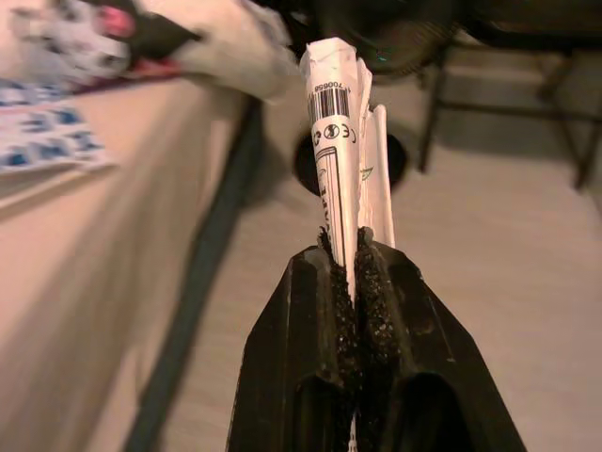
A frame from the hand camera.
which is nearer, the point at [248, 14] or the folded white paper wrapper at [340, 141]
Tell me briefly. The closer one is the folded white paper wrapper at [340, 141].
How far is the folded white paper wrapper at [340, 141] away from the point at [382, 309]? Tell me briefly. That's roughly 54 mm.
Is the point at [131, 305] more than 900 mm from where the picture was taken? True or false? false
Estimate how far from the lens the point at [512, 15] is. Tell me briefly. Looks like 812 mm.
